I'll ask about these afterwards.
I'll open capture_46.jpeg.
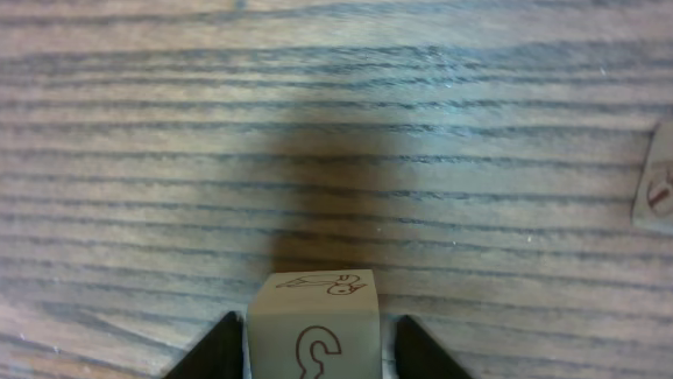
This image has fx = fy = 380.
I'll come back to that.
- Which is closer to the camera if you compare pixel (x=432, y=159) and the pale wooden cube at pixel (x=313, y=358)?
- the pale wooden cube at pixel (x=313, y=358)
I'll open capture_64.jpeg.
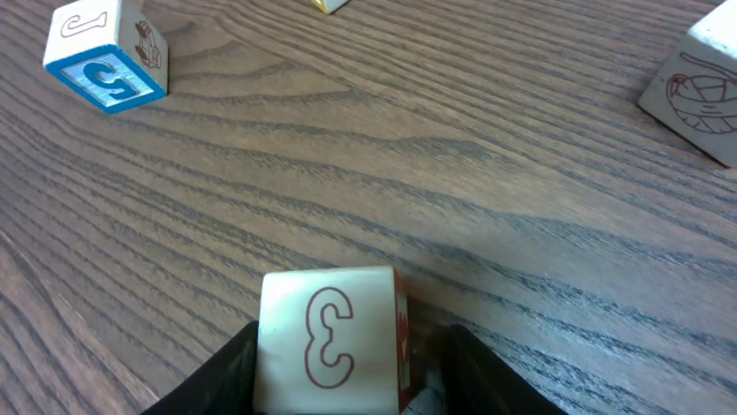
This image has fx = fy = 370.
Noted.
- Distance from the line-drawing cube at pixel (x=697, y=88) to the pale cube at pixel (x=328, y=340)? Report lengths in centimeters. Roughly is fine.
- 11 cm
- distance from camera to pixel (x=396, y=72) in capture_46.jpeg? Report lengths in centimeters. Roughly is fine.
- 11 cm
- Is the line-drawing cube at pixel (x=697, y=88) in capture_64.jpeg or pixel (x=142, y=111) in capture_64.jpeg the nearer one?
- the line-drawing cube at pixel (x=697, y=88) in capture_64.jpeg
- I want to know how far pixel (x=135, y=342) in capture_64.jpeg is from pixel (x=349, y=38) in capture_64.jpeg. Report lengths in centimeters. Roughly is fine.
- 13 cm
